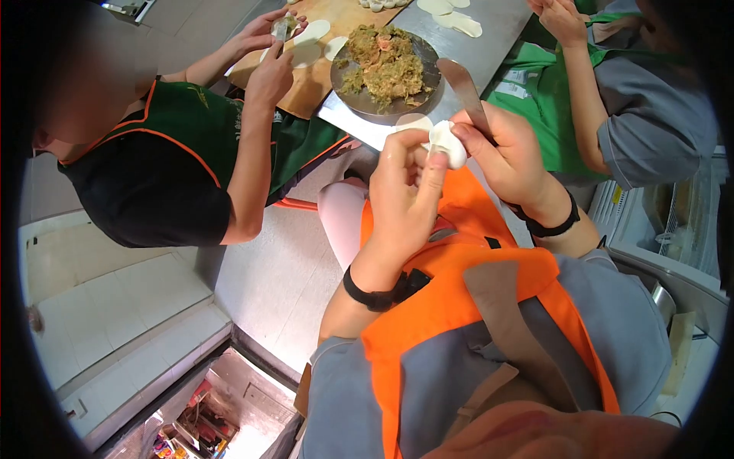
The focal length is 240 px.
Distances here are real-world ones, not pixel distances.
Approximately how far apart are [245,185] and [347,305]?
265mm

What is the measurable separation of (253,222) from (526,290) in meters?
0.444

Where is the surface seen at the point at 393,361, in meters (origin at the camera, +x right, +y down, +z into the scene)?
(0.017, 0.120, 0.206)

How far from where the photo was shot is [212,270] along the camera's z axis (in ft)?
4.115

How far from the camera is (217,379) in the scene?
1563mm

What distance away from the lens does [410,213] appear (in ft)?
0.681

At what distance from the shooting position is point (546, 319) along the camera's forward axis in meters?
0.181

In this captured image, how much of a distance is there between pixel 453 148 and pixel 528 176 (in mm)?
71

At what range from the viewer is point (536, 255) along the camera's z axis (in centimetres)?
22.2

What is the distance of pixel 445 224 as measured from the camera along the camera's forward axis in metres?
0.503

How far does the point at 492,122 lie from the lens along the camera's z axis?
0.156 metres

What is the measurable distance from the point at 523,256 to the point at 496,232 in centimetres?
25.6

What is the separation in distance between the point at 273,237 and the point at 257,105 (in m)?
1.017

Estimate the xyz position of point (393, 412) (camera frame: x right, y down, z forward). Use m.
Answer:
(0.014, 0.150, 0.160)

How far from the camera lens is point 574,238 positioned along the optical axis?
225 mm

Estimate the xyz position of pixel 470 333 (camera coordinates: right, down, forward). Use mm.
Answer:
(97, 99, 215)

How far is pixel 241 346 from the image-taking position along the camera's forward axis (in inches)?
54.46
